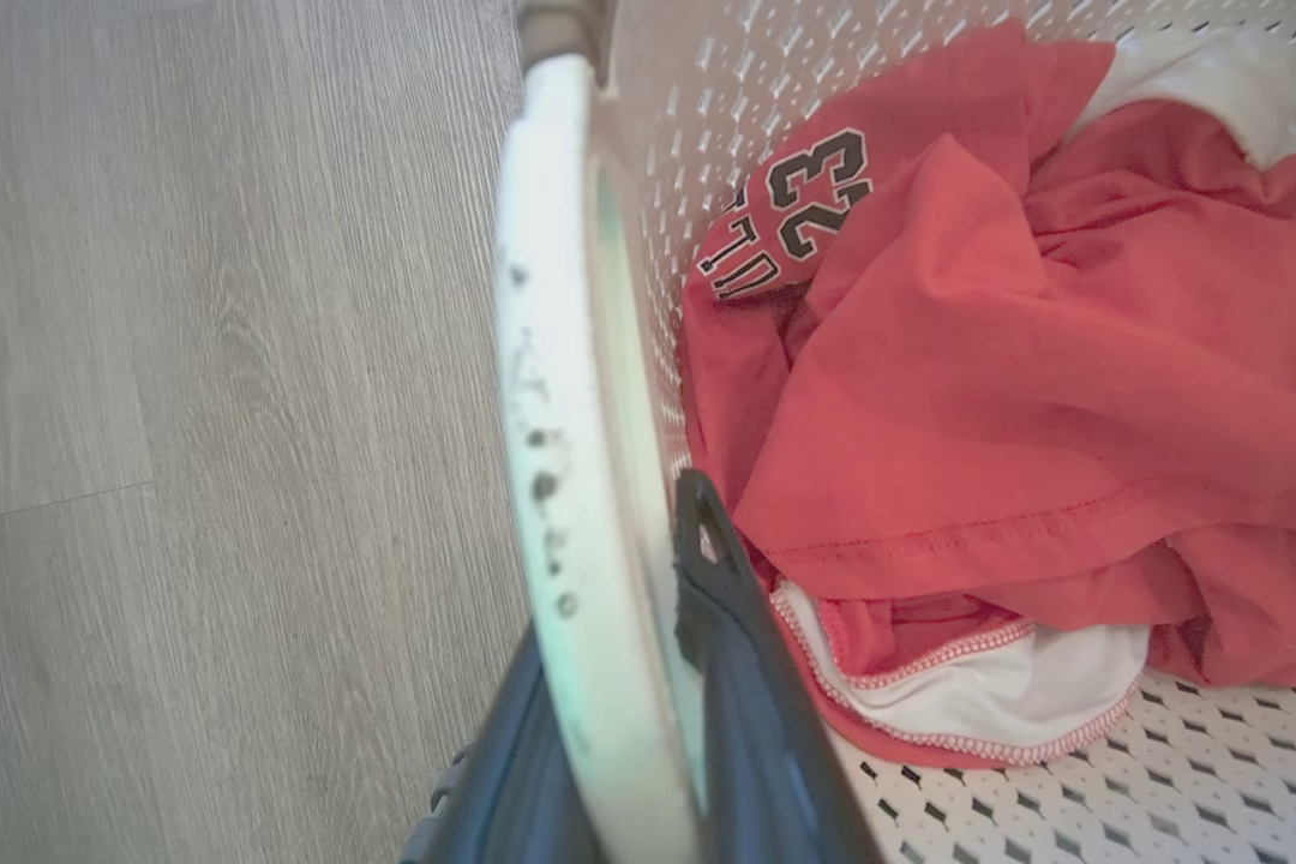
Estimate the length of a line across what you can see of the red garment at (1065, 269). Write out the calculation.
Actual size ~ 15.9 cm
Edges: (1055, 625), (1072, 44)
Size in the image = sqrt((1072 - 1055)**2 + (625 - 44)**2) = 581 px
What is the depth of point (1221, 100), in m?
0.159
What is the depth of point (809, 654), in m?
0.154
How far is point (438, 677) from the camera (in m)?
0.363
